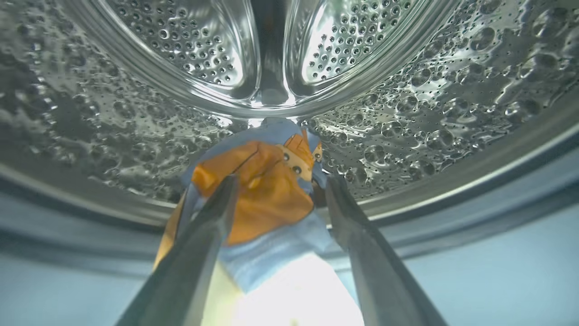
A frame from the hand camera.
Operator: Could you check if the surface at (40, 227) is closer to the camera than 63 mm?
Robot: no
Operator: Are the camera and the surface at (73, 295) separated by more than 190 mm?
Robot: no
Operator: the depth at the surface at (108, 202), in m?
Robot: 0.151 m
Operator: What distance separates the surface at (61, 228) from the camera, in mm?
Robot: 125 mm
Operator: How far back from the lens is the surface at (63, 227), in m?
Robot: 0.126 m
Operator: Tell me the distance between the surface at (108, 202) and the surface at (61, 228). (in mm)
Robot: 30 mm
